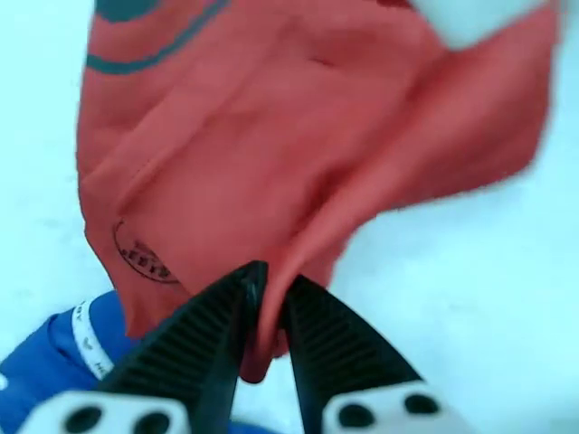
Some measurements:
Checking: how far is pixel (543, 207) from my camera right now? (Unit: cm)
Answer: 15.5 centimetres
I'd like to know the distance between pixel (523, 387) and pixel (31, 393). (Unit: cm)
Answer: 22.8 centimetres
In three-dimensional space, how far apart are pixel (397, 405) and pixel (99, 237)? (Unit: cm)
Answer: 12.9 centimetres
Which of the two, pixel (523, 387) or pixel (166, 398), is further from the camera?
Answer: pixel (523, 387)
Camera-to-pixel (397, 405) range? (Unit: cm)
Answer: 7.5 centimetres
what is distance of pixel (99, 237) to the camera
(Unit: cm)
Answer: 16.0 centimetres
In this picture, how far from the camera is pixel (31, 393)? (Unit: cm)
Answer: 19.4 centimetres
